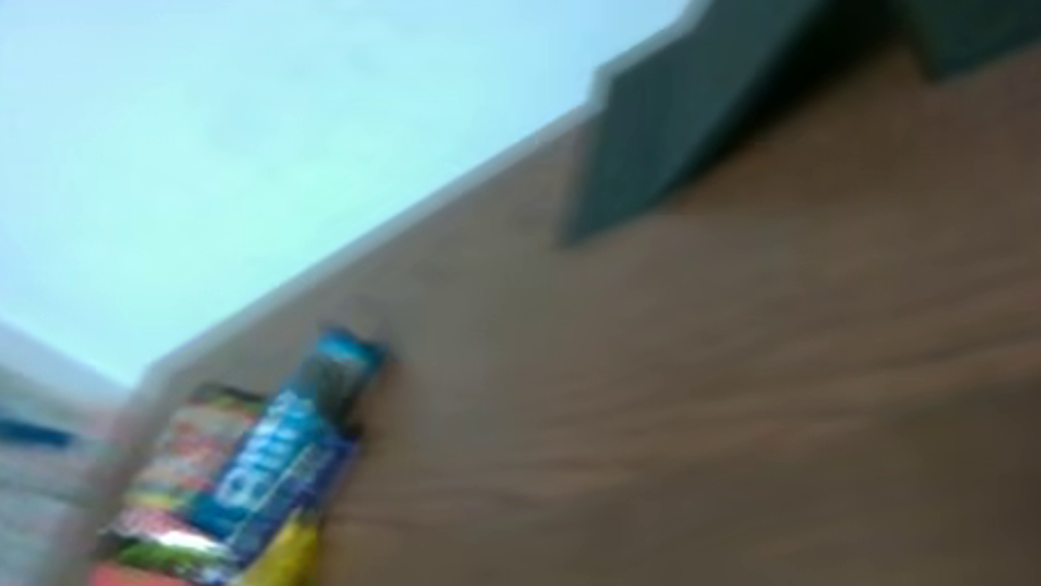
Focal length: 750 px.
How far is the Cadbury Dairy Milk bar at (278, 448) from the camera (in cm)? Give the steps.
True size ≈ 16.5 cm
Edges: (212, 535), (362, 341)
Size in the image = √((362 − 212)² + (535 − 341)²) = 245 px
Distance = focal length × true size / size in the image = 750 × 16.5 / 245 = 50.5 cm
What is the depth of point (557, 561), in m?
0.338
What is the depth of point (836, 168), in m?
0.361
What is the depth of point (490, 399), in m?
0.441
